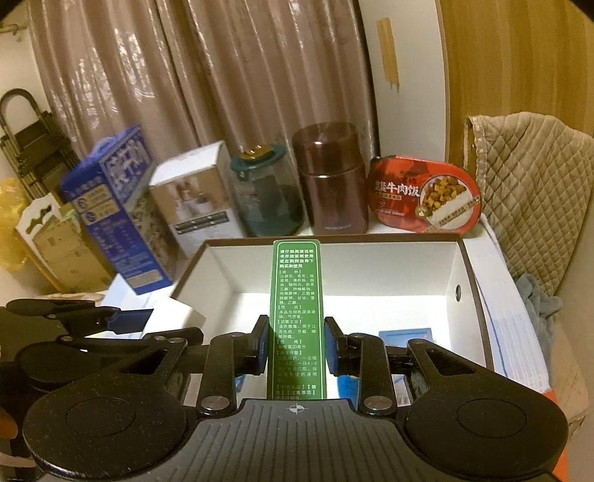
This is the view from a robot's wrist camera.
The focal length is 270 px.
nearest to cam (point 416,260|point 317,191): Point 416,260
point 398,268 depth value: 13.5 inches
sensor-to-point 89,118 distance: 46.7 inches
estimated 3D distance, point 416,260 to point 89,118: 73.4 inches
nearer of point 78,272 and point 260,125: Point 78,272
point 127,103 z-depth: 45.6 inches
